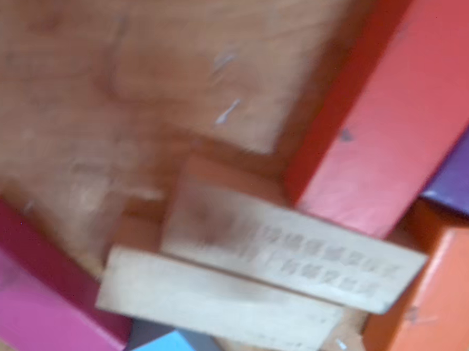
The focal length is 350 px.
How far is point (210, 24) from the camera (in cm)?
8.8
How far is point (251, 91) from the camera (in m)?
0.096
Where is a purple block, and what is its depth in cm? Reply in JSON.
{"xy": [0, 273], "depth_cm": 10.4}
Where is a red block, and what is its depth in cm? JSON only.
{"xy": [450, 27], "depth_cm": 7.8}
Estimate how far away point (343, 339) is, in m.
0.139
